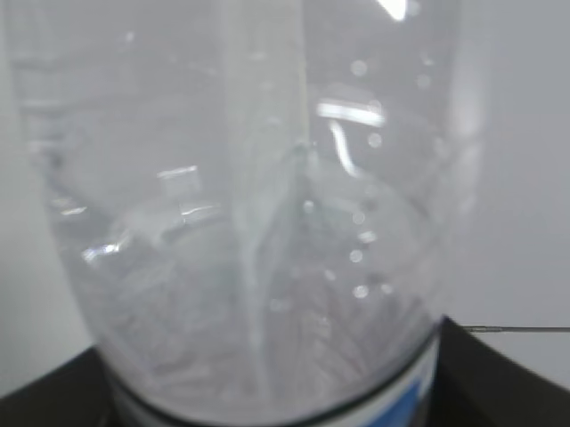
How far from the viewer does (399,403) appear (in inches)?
3.32

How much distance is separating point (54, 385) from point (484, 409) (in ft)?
0.204

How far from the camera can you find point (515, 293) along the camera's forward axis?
32.8 centimetres

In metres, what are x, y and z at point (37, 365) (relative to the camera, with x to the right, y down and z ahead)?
(-0.126, 0.085, 0.222)

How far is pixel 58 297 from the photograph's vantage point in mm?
241

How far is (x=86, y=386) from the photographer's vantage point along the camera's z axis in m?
0.067

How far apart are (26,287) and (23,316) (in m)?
0.014

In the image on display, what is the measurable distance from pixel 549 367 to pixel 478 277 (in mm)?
87

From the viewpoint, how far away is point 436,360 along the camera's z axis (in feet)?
0.245

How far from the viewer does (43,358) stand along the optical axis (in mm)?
226

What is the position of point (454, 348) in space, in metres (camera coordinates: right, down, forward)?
(0.029, 0.026, 0.077)

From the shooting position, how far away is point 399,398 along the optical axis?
0.277ft

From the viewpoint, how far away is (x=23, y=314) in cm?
21.4

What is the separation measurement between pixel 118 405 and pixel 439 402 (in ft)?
0.149

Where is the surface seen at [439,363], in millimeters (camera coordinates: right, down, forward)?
(25, 27, 73)

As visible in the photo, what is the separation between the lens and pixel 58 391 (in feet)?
0.216

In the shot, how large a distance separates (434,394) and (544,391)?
0.050ft
